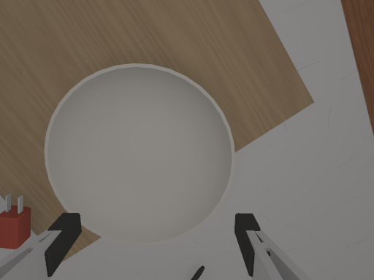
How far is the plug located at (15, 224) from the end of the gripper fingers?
23.4 cm
